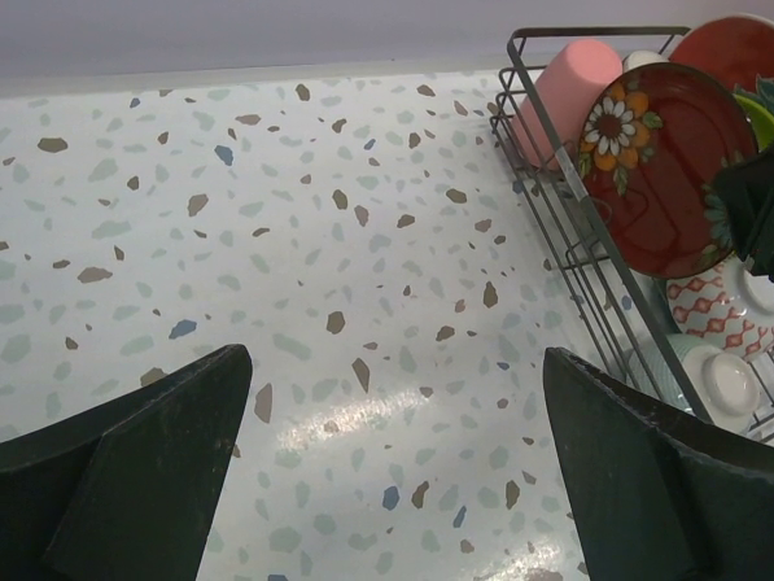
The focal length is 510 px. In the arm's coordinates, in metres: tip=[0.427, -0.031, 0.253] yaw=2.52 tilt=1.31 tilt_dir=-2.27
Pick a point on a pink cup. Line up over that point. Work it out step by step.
Pink cup: at (584, 69)
Where the gripper would land: (313, 453)
Gap right in the image ≈ 0.181 m
Gap up in the image ≈ 0.291 m
Image right, in the arm's axes = (cos(yaw), sin(yaw)) = (cos(2.52), sin(2.52)) = (-0.813, 0.582)
Image up, in the arm's axes = (-sin(yaw), cos(yaw)) = (-0.582, -0.813)
Move = gap right * image right + gap up * image up = 0.181 * (-0.813, 0.582) + 0.291 * (-0.582, -0.813) = (-0.317, -0.131) m
Goal = tip + move = (0.427, -0.031) + (-0.317, -0.131) = (0.110, -0.162) m
Distance to move = sqrt((-0.317)^2 + (-0.131)^2) = 0.343 m
Lined up to begin with (within 0.02 m)? 0.343 >= 0.02, so no
